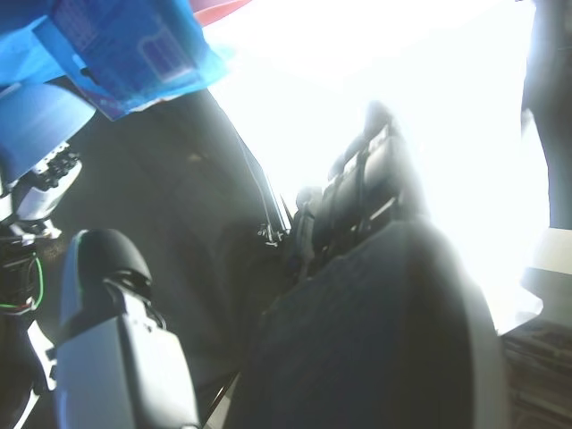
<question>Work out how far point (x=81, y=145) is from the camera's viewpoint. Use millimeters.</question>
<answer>758 millimeters</answer>
